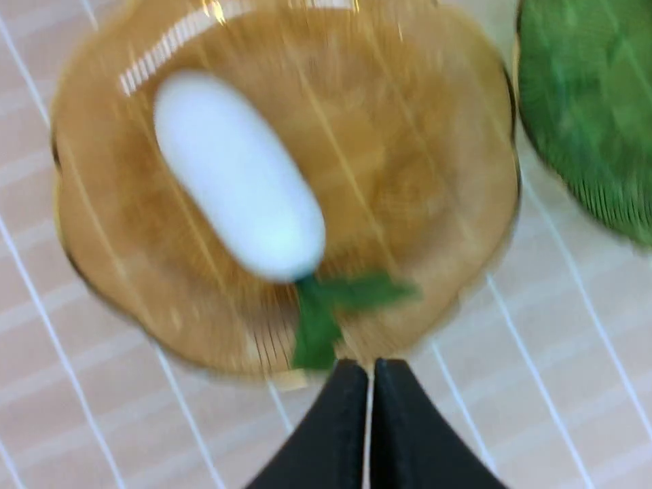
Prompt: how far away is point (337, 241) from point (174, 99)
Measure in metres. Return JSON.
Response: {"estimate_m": 0.118}

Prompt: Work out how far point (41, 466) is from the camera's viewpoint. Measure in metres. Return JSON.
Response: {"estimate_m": 0.348}

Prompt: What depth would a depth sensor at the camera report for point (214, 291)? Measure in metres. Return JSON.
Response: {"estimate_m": 0.357}

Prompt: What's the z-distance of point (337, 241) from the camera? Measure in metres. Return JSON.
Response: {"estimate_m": 0.362}

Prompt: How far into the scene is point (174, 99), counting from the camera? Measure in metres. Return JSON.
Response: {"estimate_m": 0.325}

